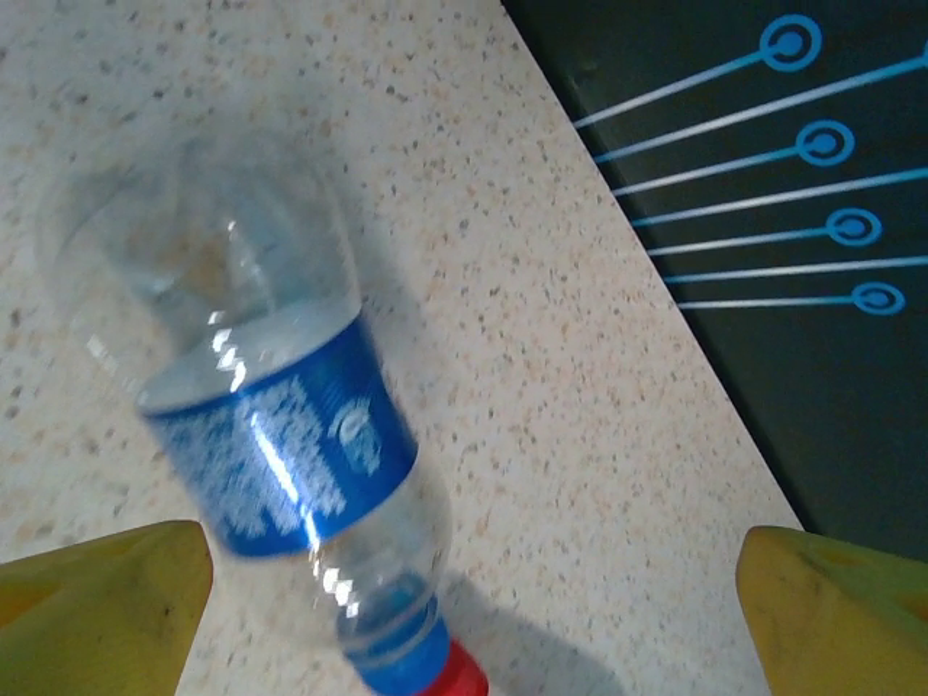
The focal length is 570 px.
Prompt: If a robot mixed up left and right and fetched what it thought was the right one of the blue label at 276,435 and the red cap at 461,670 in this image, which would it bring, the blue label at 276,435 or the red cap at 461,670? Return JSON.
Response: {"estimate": "the blue label"}

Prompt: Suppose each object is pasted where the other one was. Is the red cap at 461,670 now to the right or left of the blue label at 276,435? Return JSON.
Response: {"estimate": "left"}

